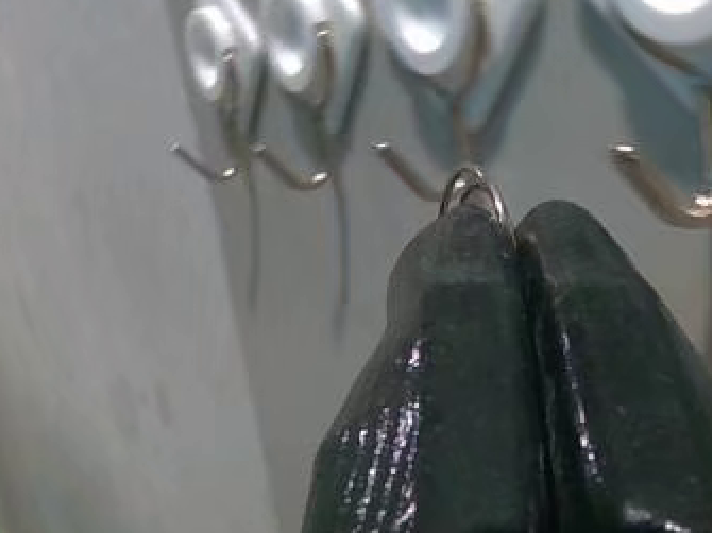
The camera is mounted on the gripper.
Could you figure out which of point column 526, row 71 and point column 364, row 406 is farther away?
Point column 526, row 71.
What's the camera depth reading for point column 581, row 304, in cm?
7.3 centimetres.
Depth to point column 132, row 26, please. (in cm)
34.9 centimetres.
